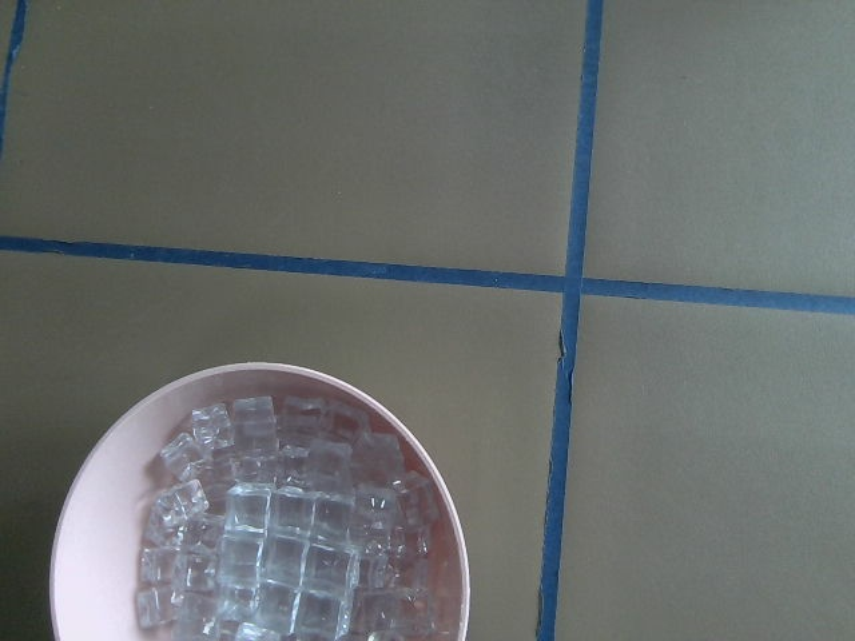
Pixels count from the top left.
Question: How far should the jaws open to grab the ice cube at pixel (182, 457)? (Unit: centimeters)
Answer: 2.2 centimeters

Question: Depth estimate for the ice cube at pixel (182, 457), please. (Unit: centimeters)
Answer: 34.3 centimeters

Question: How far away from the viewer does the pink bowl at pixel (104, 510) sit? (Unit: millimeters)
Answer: 323 millimeters

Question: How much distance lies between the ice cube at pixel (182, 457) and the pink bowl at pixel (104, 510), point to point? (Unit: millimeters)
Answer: 45 millimeters

